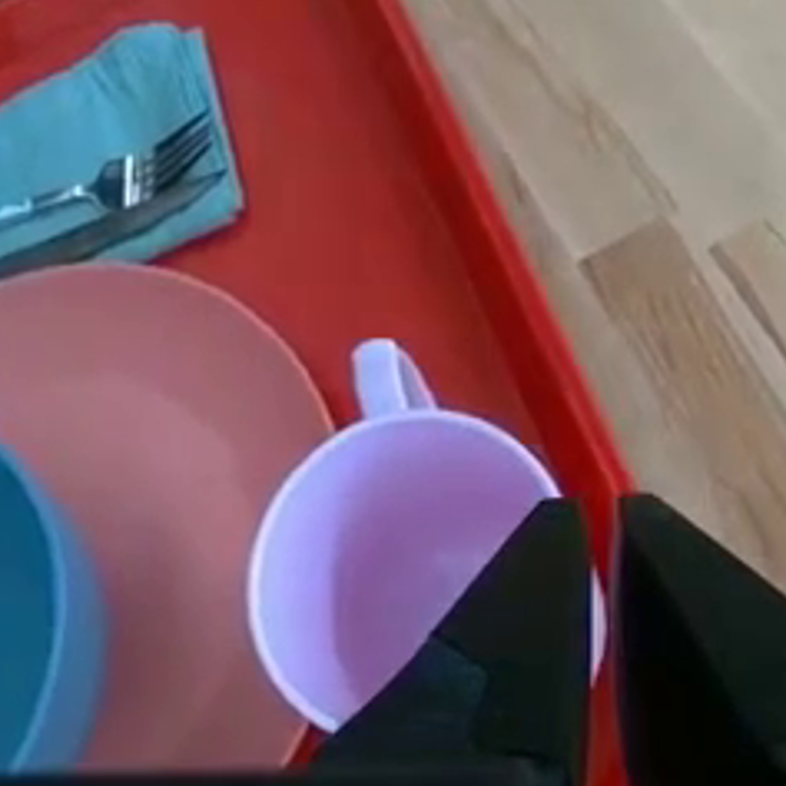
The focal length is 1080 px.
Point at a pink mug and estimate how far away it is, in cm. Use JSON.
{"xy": [396, 512], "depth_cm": 32.5}
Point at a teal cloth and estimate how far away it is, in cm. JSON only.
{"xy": [87, 117], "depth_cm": 48.1}
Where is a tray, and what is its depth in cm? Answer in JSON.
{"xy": [369, 250], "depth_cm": 42.5}
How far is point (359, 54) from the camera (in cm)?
46.9
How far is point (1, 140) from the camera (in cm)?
48.6
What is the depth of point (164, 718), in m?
0.358
